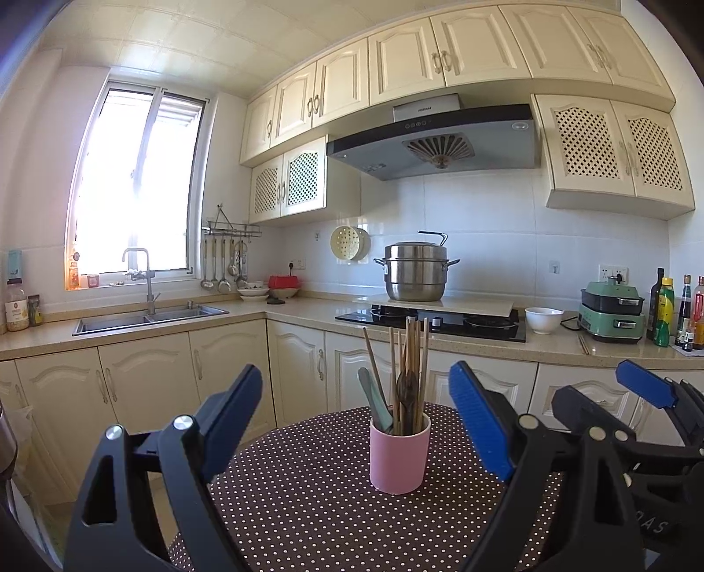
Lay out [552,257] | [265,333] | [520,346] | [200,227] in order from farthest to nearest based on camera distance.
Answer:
[200,227], [265,333], [552,257], [520,346]

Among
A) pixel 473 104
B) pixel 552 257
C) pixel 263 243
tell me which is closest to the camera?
pixel 473 104

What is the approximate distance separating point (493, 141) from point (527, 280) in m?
0.654

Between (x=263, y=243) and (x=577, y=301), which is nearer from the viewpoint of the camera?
(x=577, y=301)

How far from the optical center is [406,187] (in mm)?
1437

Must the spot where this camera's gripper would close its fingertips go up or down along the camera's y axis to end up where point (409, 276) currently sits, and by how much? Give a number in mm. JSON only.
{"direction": "up", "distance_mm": 109}

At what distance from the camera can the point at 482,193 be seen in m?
1.185

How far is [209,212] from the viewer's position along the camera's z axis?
155.9 centimetres

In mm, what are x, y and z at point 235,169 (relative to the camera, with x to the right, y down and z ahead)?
(-861, -901, 1674)

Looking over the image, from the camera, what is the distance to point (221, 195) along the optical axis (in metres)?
1.615

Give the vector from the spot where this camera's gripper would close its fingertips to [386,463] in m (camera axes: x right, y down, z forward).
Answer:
(0.042, 0.182, 0.167)

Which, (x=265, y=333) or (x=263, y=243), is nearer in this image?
(x=265, y=333)

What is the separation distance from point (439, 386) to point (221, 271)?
1523 millimetres

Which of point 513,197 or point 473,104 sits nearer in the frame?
point 473,104

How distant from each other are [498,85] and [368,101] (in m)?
0.599

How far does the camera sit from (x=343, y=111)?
111.6cm

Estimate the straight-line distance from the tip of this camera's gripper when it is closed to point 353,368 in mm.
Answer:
940

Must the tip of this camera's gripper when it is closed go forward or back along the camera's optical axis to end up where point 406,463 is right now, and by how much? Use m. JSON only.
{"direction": "forward", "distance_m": 0.163}

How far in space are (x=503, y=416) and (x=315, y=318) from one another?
1.107 m

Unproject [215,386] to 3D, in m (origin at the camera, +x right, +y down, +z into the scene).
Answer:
(-0.645, 0.427, 1.092)

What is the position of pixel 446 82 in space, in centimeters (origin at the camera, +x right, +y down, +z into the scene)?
(37.7, -86.4, 80.6)

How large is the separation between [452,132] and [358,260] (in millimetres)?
993

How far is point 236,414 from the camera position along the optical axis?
0.292 feet

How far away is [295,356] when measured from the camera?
1.231 meters

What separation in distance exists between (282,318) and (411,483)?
105.9 cm

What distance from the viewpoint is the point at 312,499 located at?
288 millimetres

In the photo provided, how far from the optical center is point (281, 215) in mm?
1611
